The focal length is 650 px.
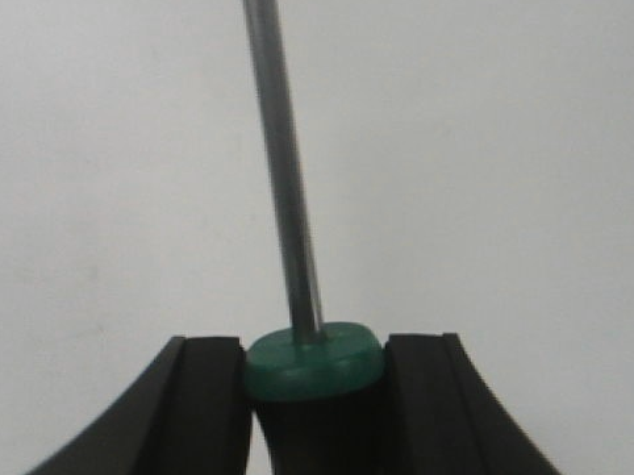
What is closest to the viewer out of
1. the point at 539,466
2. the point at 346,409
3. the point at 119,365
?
the point at 539,466

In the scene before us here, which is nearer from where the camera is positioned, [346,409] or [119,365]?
[346,409]

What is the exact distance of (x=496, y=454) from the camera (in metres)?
0.080

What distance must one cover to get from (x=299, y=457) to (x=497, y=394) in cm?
13.0

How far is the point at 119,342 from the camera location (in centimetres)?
20.9

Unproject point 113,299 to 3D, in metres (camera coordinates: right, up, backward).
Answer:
(-0.065, -0.020, -0.209)

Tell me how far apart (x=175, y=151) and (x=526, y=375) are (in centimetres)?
13.7

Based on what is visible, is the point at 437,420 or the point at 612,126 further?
the point at 612,126

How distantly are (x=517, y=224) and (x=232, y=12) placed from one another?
11.7 cm

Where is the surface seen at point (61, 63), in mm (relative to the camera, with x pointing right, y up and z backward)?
(-82, 56, -207)

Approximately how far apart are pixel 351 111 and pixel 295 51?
0.027m

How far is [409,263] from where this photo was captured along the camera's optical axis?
21.5cm

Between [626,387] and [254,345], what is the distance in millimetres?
156

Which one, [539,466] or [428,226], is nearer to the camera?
[539,466]

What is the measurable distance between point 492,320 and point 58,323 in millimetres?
141

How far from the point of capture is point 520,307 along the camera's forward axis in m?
0.218

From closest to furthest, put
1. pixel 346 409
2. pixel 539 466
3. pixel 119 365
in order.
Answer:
pixel 539 466 < pixel 346 409 < pixel 119 365

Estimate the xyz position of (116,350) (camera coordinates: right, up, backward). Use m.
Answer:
(-0.064, -0.036, -0.209)

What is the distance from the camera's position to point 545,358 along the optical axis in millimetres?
218

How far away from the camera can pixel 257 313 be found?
0.696 feet

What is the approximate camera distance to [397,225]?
0.705 ft

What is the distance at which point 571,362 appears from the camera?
0.219 m

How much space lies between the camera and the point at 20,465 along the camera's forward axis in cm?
20.7
